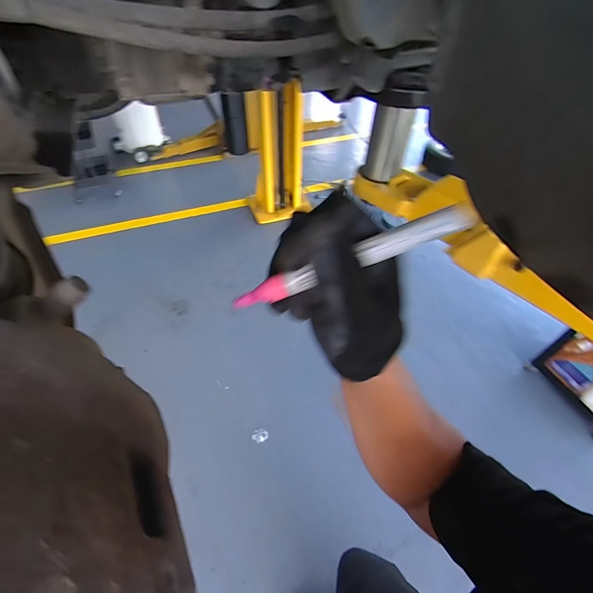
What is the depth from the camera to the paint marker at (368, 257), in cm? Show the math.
Edges: (232, 304), (472, 213)
Real size across the view: about 14.4 cm
Apparent size = sqrt((472 - 232)^2 + (304 - 213)^2) = 257 px
Focal length: about 320 px
Depth = focal length * real size / apparent size = 320 * 14.4 / 257 = 17.9 cm
